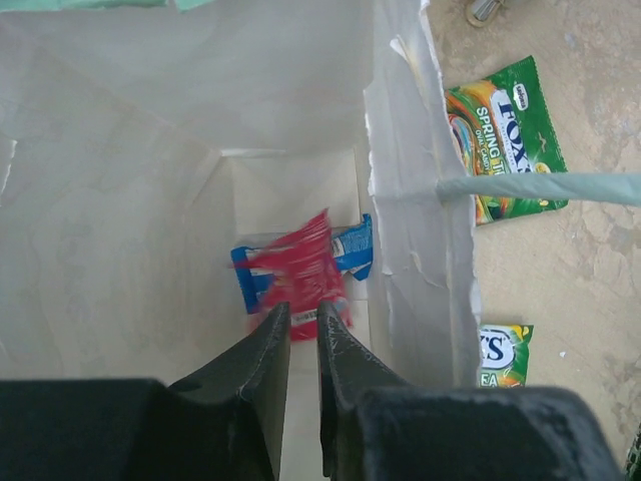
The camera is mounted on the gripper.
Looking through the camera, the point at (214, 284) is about 337 mm away.
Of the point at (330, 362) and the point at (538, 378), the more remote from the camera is the point at (538, 378).
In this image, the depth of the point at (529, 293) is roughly 360 mm.
